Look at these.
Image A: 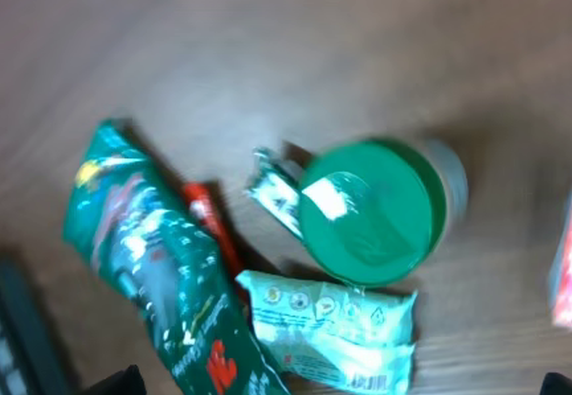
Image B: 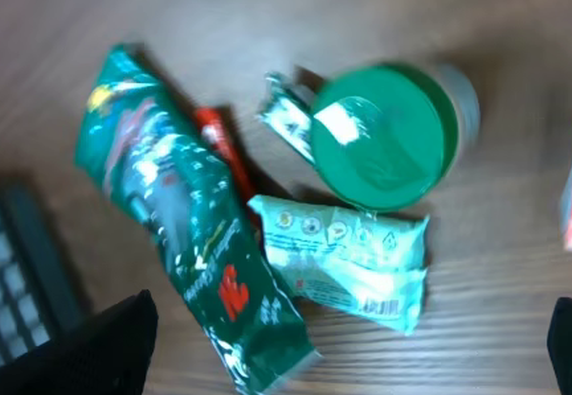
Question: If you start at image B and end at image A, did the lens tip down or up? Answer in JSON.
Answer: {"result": "up"}

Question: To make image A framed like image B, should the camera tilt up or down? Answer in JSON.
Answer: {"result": "down"}

